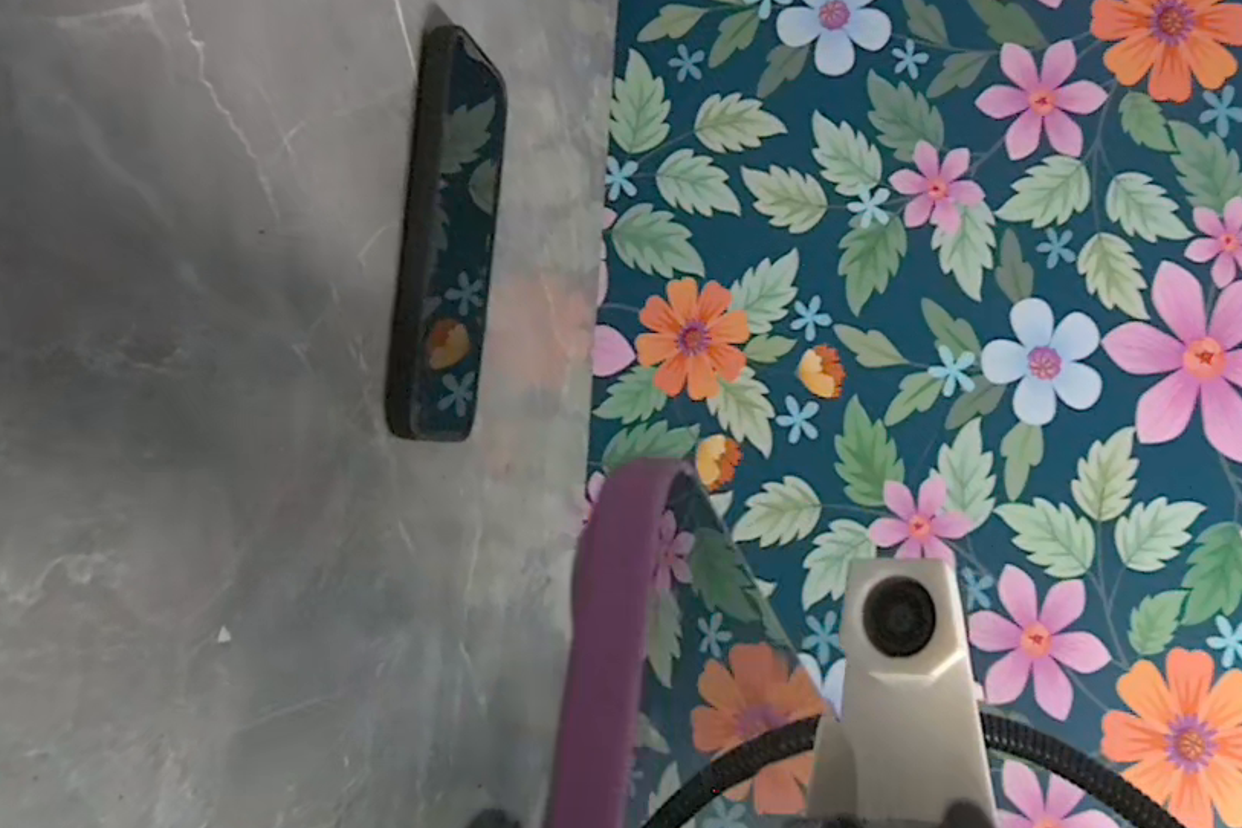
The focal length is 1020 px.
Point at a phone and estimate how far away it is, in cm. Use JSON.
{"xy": [465, 113], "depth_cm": 40.6}
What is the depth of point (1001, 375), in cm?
76.2
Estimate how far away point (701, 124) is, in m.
0.81
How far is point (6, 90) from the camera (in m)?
0.19
